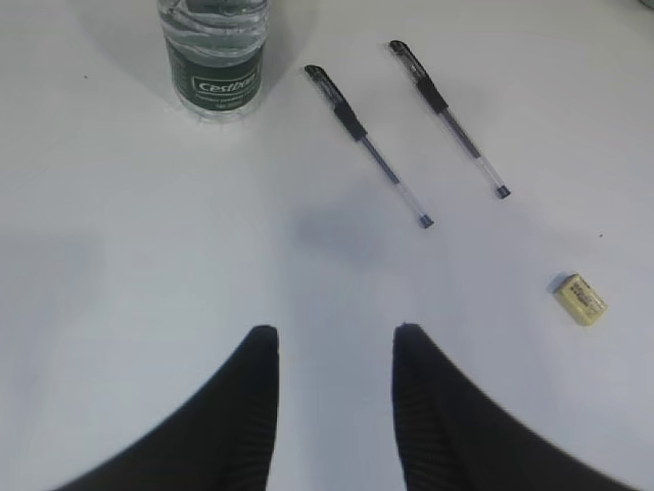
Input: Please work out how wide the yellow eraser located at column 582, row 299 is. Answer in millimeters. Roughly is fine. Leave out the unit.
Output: 24
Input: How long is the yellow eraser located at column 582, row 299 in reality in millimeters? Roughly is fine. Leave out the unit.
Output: 34
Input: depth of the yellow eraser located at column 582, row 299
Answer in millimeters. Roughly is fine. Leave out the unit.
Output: 368
